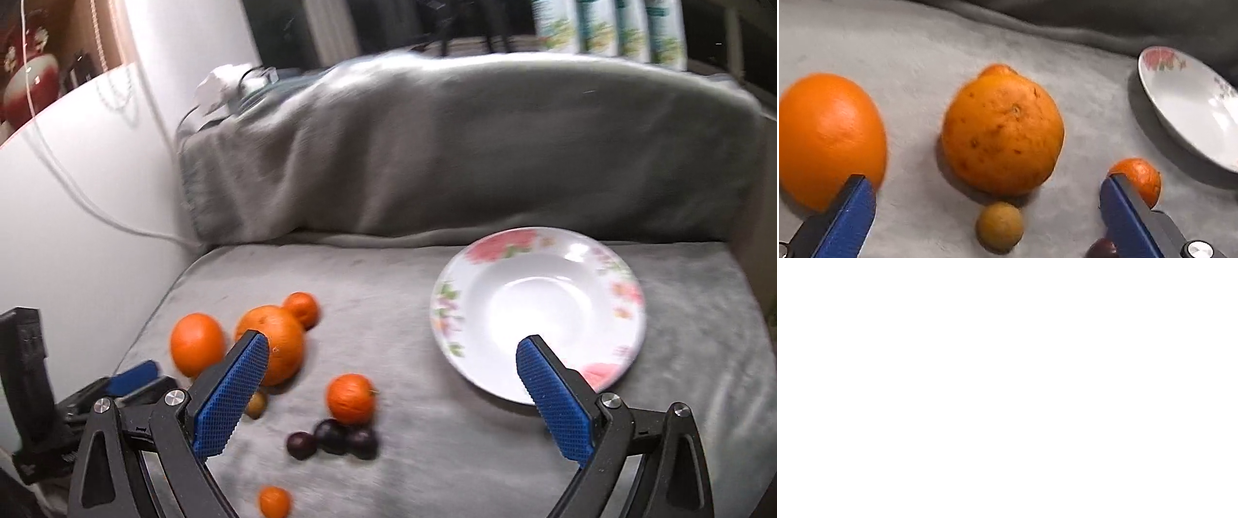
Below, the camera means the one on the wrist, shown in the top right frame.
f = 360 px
the small brown fruit near (1000, 225) range from camera (centimeters) = 18
